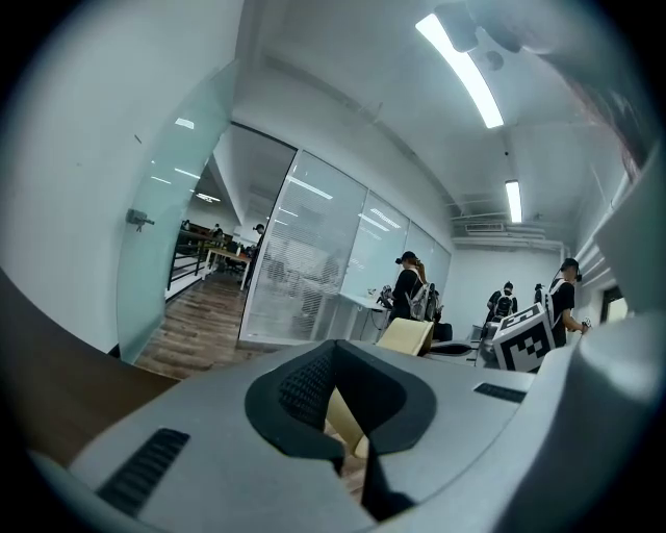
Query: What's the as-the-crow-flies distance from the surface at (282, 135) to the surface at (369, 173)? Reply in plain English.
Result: About 1.52 m apart.
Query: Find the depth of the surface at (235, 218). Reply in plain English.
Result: The depth is 4.35 m.
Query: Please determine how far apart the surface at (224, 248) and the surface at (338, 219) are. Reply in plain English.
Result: I get 4.03 m.
